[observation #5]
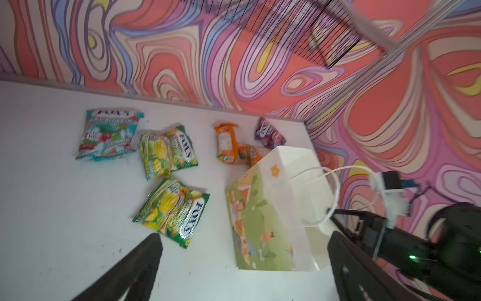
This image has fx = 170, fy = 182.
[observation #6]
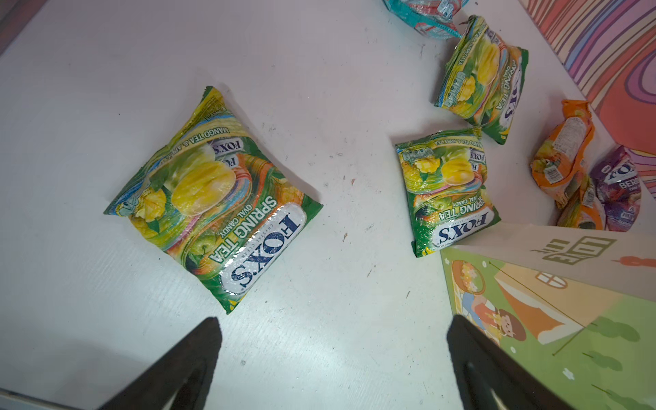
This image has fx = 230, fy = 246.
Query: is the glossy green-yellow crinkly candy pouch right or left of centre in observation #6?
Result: right
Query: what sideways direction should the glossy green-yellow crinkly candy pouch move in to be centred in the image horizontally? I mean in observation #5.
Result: right
